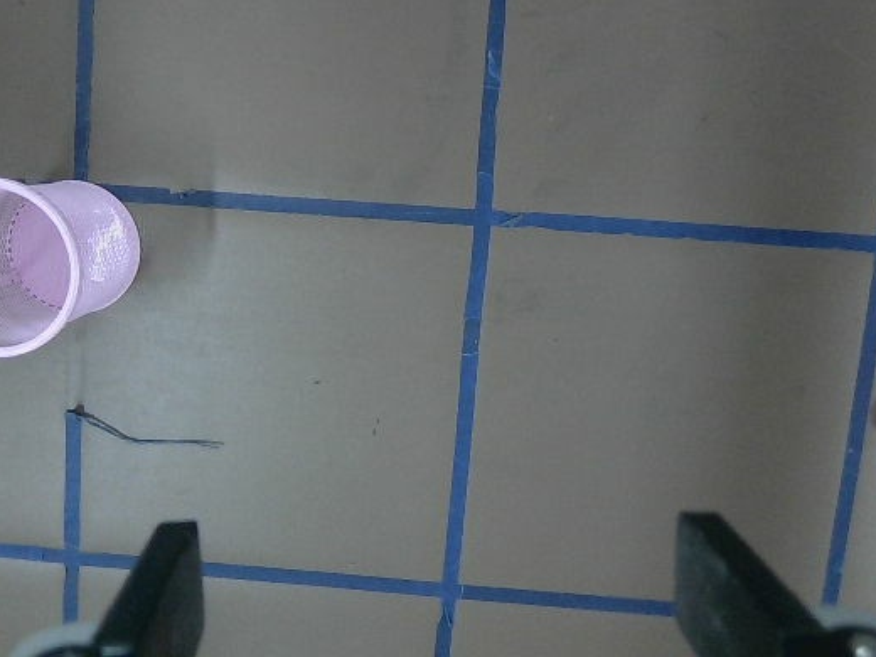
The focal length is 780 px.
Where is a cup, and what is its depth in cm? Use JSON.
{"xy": [16, 263], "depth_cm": 48.4}
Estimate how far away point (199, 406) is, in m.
0.496
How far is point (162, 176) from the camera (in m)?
0.479
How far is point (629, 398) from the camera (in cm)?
48.4
